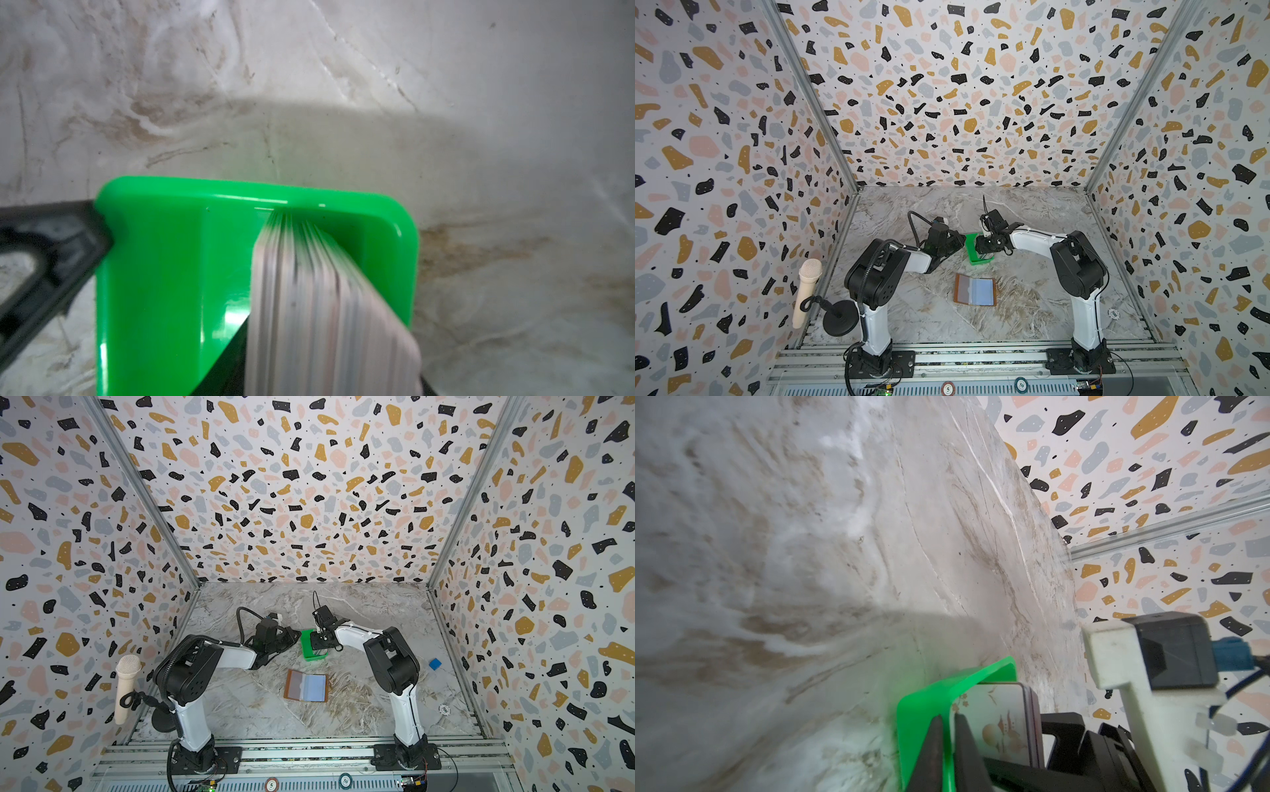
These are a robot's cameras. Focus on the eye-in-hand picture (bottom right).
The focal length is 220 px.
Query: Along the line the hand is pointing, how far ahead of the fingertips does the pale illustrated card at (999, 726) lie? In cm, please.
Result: Estimated 2.2 cm.
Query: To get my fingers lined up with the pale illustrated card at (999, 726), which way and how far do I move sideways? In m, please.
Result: 0.029 m to the right, more or less.
